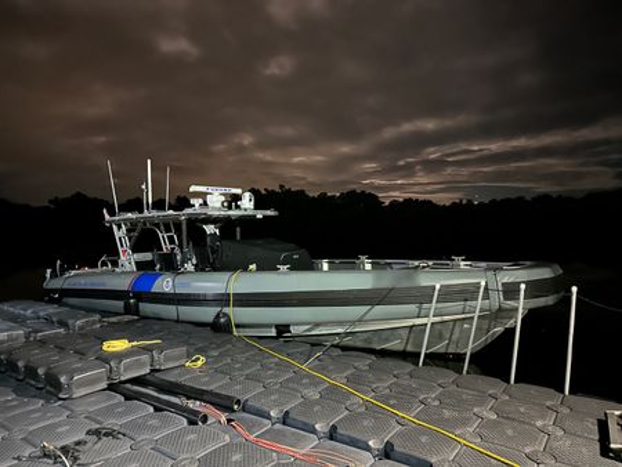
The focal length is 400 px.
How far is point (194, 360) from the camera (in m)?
4.71
